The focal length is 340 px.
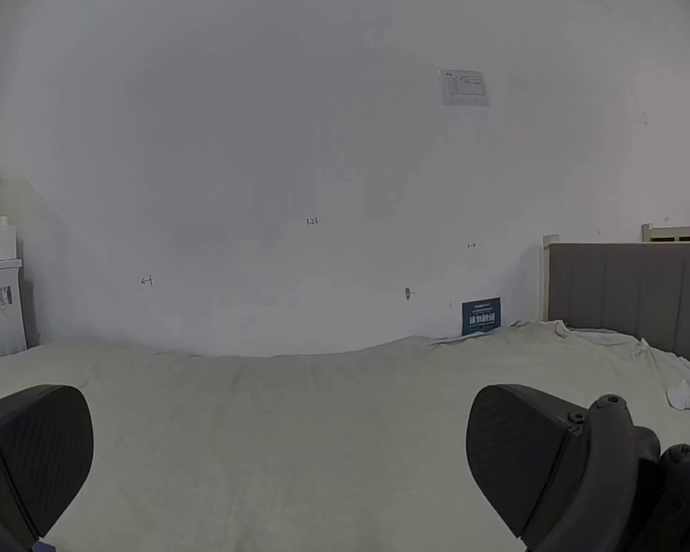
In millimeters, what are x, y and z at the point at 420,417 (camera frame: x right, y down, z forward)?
(170, 304, 693)

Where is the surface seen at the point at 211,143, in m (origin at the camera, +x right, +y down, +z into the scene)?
(-0.488, -0.488, 1.113)

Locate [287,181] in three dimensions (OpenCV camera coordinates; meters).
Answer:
(-0.201, -0.338, 1.166)

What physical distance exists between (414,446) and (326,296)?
710 mm

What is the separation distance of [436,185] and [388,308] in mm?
492

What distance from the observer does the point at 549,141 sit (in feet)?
4.189

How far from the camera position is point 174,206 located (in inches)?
44.19

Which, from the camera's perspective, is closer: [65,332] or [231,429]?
[231,429]

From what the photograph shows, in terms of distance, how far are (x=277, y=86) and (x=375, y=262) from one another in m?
0.758

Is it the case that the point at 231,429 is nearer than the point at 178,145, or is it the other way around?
the point at 231,429

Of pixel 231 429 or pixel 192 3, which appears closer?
pixel 231 429

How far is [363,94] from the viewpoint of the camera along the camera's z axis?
3.825 feet

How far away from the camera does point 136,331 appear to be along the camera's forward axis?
1.151 meters

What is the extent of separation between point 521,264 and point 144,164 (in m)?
1.563

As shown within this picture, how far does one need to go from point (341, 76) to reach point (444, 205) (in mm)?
633

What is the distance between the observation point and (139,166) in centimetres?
108.5

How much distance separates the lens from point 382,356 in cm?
110.6

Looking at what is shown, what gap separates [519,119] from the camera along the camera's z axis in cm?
125.2

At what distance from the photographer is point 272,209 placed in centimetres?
117.0

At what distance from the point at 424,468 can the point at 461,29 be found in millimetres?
1583

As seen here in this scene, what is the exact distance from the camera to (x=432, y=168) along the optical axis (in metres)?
1.230
